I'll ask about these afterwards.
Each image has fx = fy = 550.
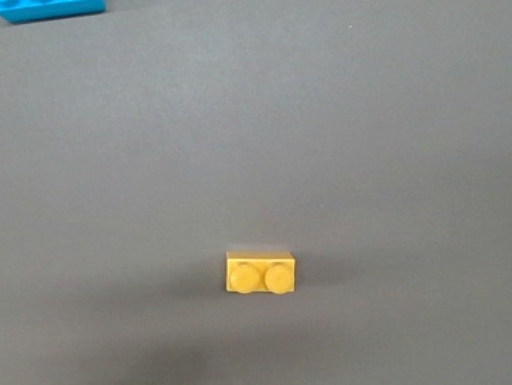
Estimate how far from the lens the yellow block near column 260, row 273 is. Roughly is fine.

That's 502 millimetres.

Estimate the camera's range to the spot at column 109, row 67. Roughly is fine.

Roughly 513 millimetres.

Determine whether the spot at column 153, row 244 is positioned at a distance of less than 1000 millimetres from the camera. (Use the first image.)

Yes

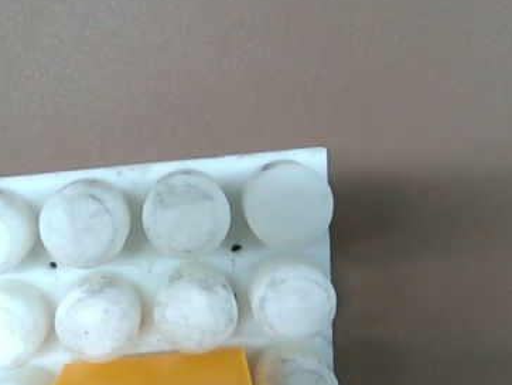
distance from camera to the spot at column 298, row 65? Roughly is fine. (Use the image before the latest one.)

530 millimetres or so.

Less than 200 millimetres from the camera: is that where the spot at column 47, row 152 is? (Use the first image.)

No

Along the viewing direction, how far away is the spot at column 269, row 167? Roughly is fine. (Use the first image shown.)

The spot at column 269, row 167 sits about 535 millimetres away.

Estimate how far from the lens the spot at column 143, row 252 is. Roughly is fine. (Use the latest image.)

Its depth is about 178 millimetres.

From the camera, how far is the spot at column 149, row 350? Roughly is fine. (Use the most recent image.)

178 millimetres from the camera.

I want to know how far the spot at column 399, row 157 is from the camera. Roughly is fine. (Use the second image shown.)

That's 197 millimetres.

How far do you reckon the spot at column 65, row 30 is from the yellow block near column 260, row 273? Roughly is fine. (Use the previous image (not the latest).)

289 millimetres

